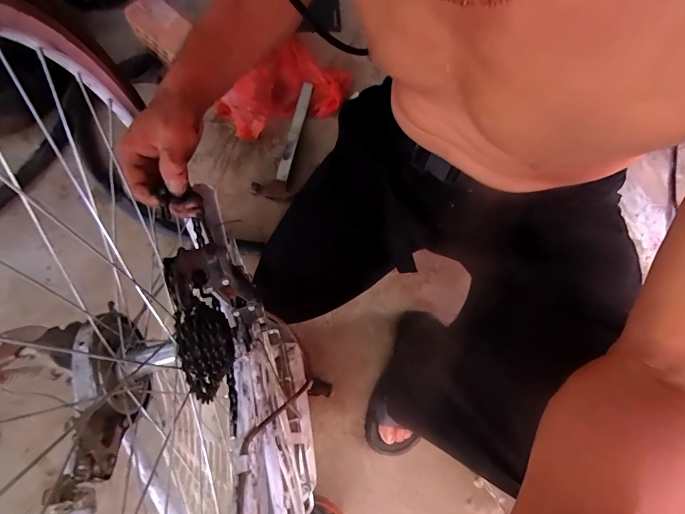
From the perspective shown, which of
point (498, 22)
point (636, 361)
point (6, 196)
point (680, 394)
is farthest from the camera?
point (6, 196)

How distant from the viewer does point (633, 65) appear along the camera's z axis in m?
0.18

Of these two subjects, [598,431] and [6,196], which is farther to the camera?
[6,196]

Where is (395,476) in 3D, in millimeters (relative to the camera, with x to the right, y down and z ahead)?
(107, 440, 731)

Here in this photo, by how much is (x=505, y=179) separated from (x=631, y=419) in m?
0.25

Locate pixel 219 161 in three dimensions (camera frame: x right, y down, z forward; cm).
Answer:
(-29.9, -23.1, 88.3)

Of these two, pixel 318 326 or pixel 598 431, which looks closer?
pixel 598 431

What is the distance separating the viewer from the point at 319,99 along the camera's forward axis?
3.108ft

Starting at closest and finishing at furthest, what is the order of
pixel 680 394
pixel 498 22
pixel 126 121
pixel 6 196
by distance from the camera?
pixel 498 22 → pixel 680 394 → pixel 126 121 → pixel 6 196

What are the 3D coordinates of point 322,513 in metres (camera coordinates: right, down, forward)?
(-0.038, 0.472, 0.672)

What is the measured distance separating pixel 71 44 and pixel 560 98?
0.38 m

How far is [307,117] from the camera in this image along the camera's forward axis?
0.93m

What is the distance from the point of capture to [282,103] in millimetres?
910

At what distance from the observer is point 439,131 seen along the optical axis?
0.40 metres

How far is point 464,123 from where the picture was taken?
1.139 ft

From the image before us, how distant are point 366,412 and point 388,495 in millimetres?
160

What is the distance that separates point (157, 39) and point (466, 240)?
0.86 meters

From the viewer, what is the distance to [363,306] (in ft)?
2.64

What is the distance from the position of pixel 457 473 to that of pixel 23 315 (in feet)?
3.23

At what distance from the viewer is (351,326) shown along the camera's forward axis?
0.79 meters

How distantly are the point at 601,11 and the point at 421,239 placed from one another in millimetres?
370

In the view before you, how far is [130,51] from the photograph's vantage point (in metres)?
1.06
